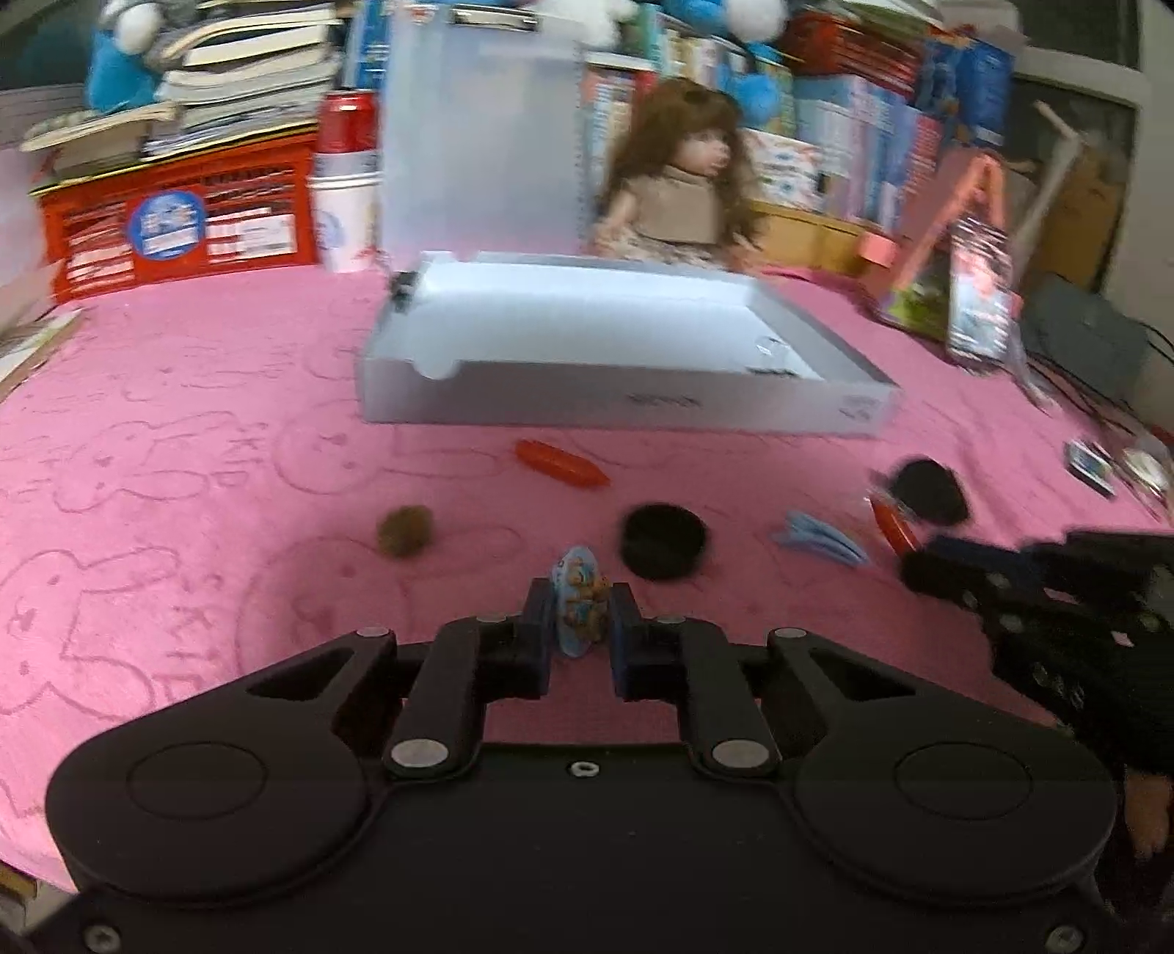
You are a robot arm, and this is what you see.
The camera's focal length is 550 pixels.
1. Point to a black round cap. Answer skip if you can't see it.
(663, 541)
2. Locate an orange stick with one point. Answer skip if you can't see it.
(560, 464)
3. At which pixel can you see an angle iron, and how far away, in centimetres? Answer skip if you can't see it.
skip
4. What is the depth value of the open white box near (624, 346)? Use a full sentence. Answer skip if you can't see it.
Seen from the camera, the open white box near (624, 346) lies at a depth of 36.4 cm.
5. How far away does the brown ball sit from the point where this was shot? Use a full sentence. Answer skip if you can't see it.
From the viewpoint of this photo, the brown ball is 18.2 cm away.
